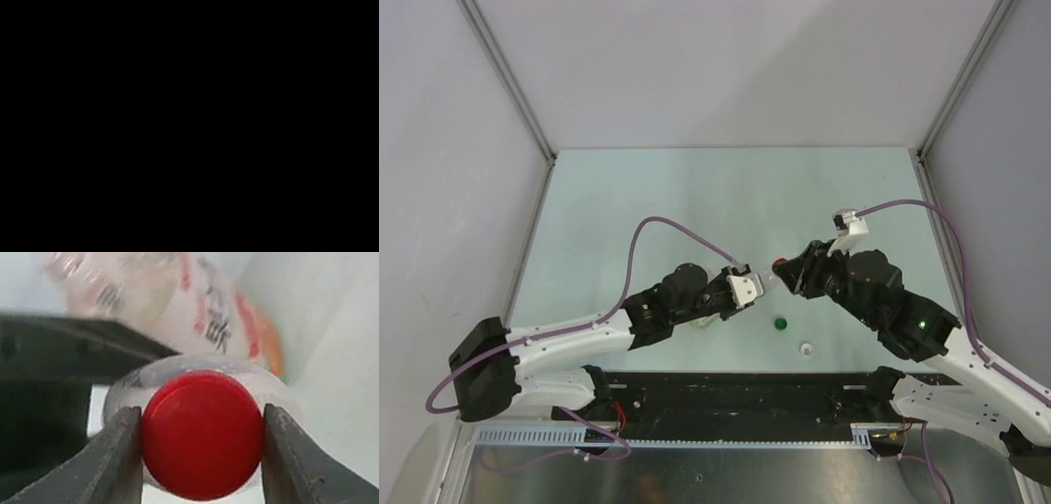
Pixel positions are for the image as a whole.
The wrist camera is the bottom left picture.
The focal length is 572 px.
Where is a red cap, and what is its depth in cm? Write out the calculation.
Pixel: (200, 436)
Endpoints: (202, 370), (202, 500)
Size in pixels = 500 - 370 = 130 px
Physical size: about 3.1 cm
Distance from the camera = focal length * physical size / size in pixels = 572 * 3.1 / 130 = 13.6 cm
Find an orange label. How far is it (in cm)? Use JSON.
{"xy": [158, 287], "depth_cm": 30.4}
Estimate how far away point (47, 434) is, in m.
0.230
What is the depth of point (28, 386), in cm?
21.5
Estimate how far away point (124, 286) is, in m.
0.300
